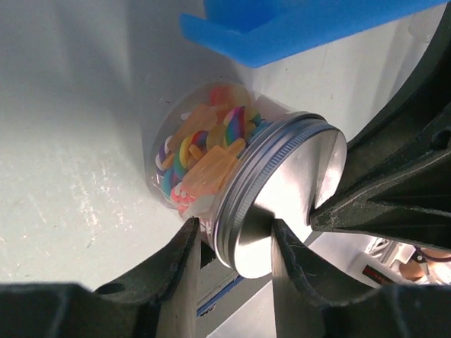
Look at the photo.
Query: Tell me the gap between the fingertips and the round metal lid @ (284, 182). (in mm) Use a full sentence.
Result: Right now, the round metal lid @ (284, 182) is 31 millimetres from the gripper tips.
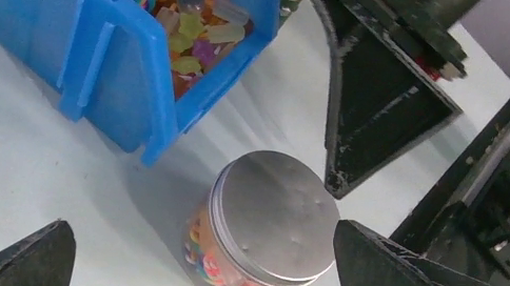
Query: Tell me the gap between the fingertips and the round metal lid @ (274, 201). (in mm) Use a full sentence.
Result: Right now, the round metal lid @ (274, 201) is 123 millimetres from the gripper tips.
